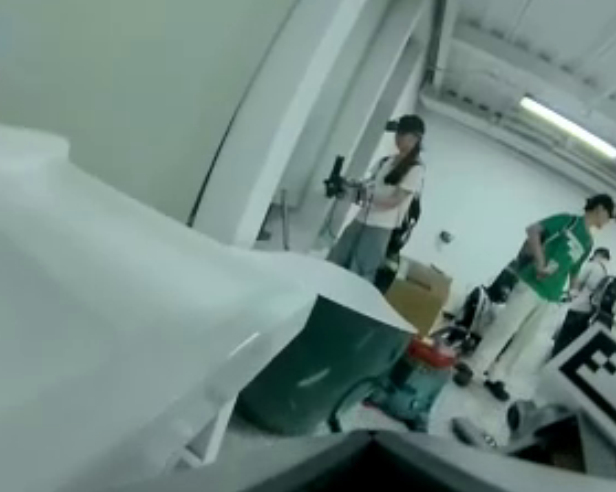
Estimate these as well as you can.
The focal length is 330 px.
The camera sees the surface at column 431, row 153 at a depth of 3.703 metres.
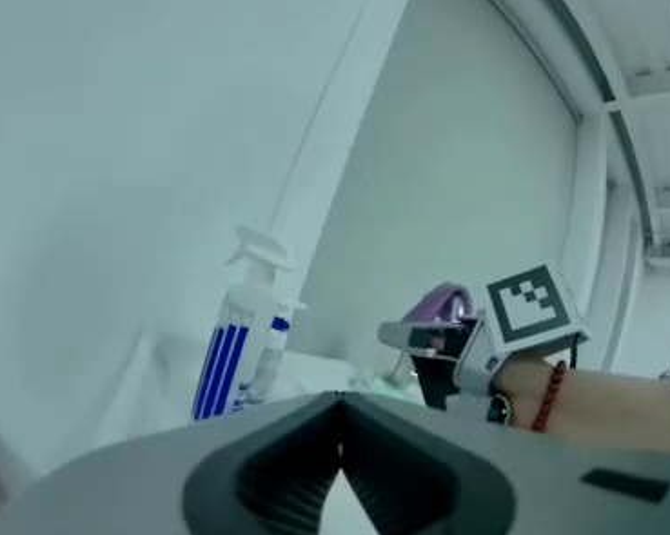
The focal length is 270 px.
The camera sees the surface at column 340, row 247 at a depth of 0.735 metres.
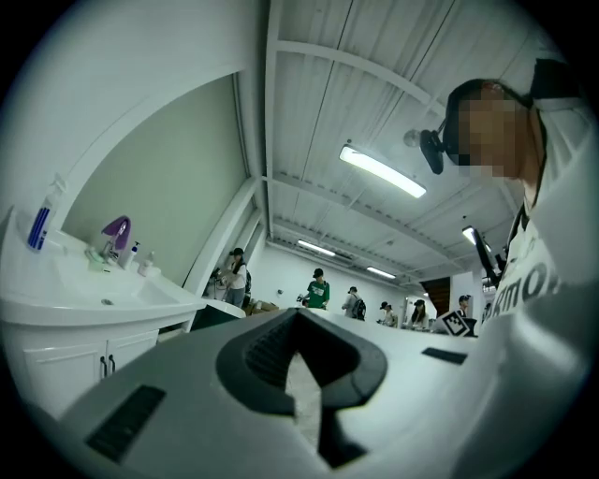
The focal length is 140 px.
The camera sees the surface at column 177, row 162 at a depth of 0.843 metres.
